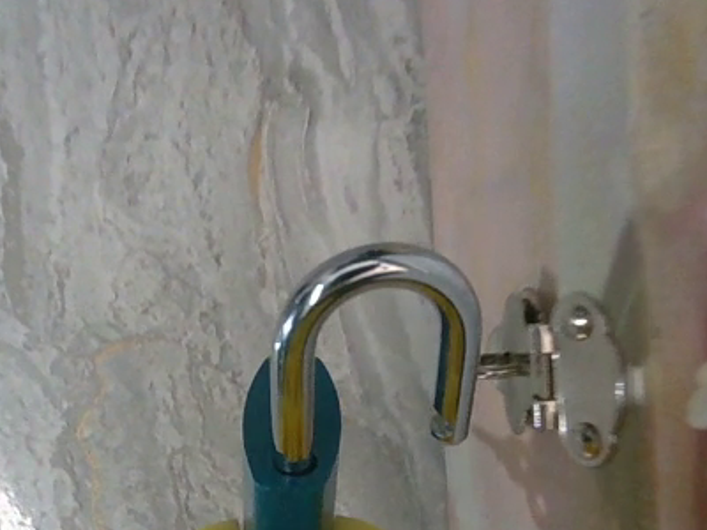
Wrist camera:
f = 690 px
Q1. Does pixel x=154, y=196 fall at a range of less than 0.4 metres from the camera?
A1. yep

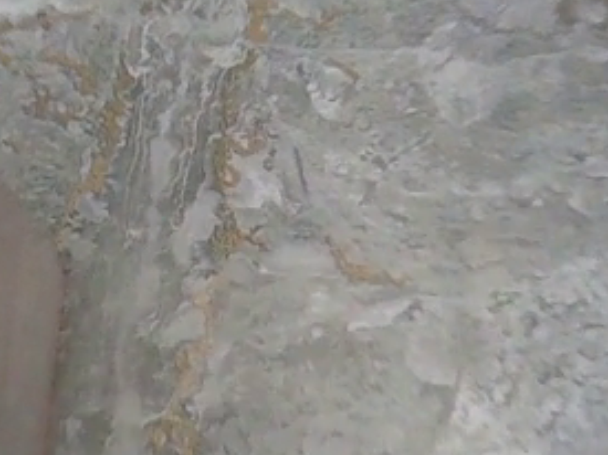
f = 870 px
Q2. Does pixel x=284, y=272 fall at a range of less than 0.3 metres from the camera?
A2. yep

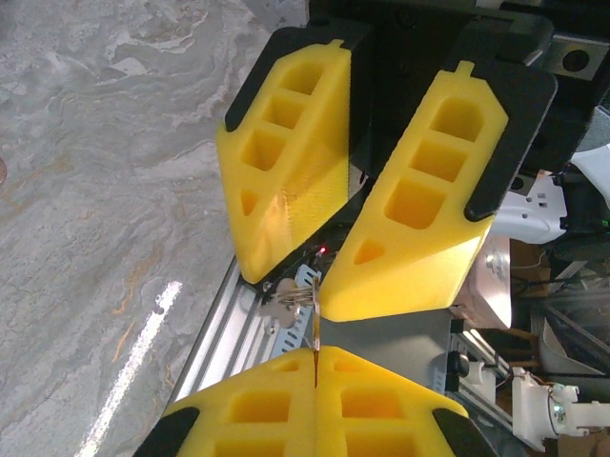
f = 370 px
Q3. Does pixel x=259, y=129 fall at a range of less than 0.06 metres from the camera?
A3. nope

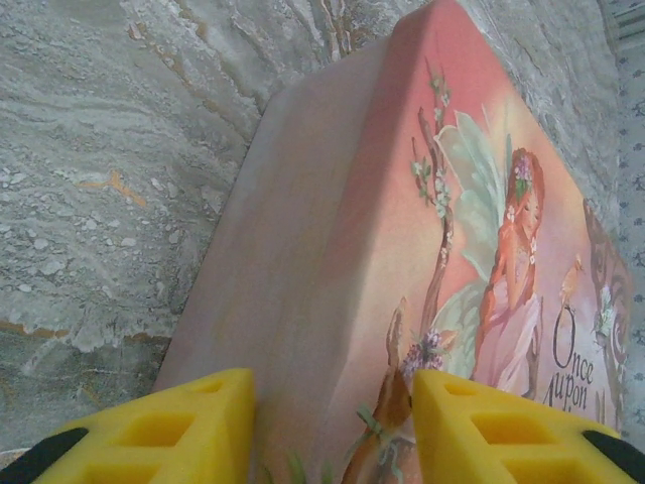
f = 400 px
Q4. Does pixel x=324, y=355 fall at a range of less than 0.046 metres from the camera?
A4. nope

